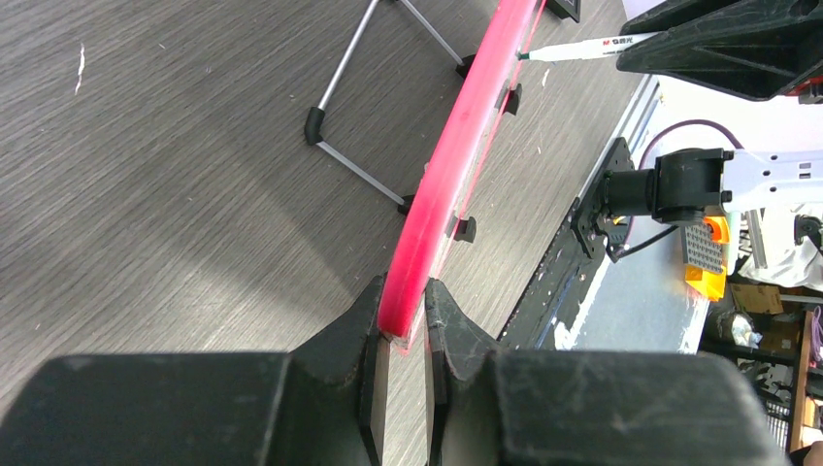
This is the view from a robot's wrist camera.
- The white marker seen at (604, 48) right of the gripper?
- Yes
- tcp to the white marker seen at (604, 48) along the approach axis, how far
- 14.6 centimeters forward.
